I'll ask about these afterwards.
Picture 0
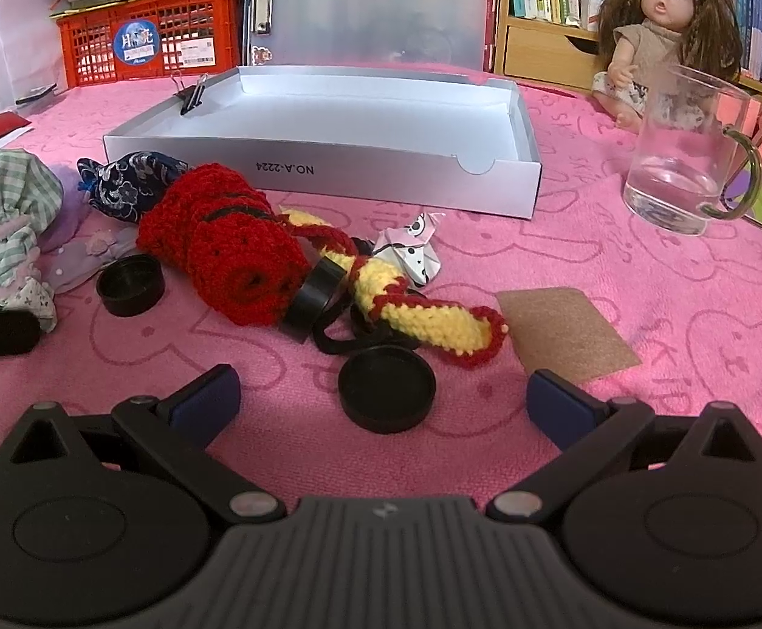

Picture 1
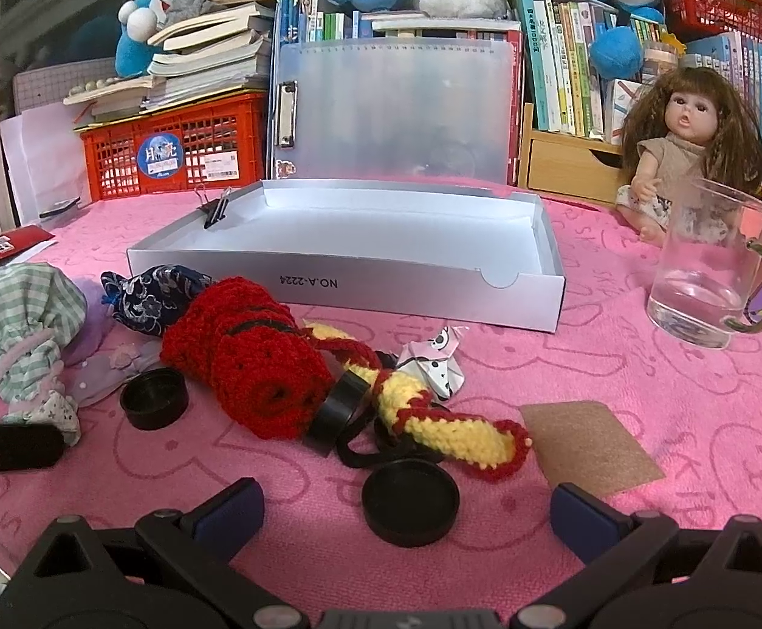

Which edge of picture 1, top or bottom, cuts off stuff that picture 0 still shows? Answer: bottom
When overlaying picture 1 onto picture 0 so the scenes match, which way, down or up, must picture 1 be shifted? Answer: up
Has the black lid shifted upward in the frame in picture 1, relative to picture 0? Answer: no
